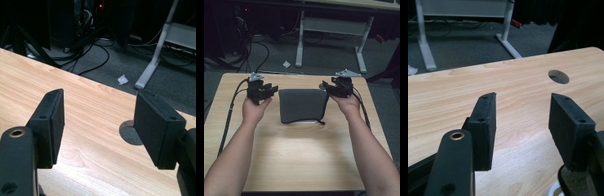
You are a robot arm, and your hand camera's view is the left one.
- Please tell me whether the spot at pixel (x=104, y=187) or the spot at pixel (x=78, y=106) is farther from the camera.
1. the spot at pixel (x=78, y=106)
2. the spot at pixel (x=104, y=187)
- 1
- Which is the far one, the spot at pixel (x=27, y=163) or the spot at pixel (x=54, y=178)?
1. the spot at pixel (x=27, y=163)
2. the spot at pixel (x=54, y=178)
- 2
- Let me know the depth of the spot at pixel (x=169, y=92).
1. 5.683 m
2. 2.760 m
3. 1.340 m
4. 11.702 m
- 3
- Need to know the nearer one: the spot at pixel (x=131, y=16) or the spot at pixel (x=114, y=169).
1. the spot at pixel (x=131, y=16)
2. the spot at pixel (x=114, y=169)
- 2
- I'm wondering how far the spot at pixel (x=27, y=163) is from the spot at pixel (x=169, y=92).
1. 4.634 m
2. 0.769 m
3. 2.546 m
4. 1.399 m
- 4
